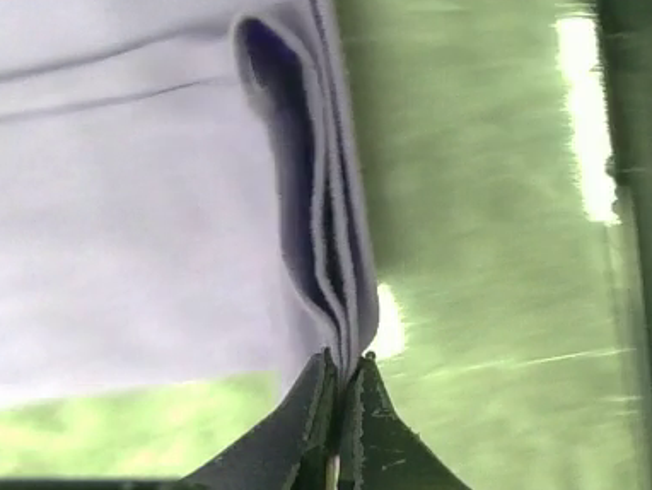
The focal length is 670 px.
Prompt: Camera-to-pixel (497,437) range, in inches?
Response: 8.2

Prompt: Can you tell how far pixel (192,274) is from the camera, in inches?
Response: 8.0

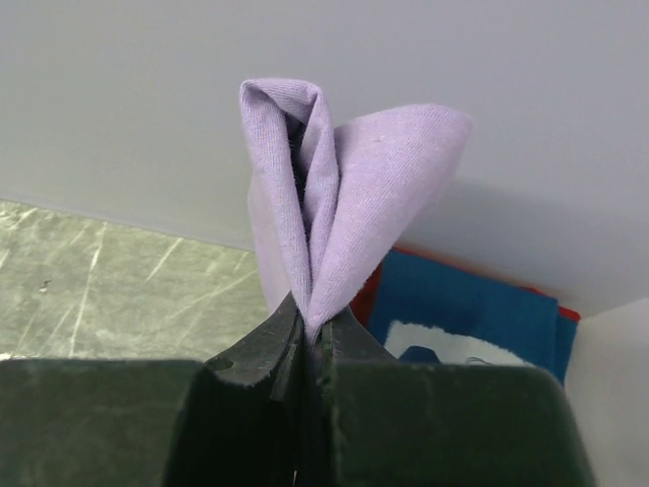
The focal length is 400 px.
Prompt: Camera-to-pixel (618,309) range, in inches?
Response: 17.6

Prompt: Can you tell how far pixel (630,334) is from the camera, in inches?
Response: 16.6

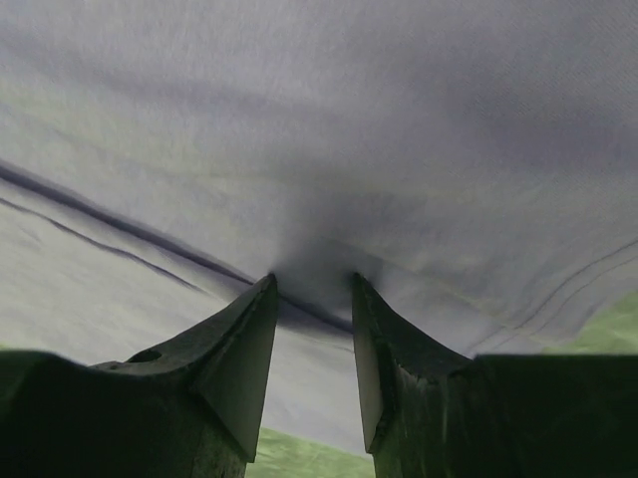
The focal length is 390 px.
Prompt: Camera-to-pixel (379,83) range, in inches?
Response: 3.9

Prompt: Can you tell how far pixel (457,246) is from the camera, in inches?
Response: 5.1

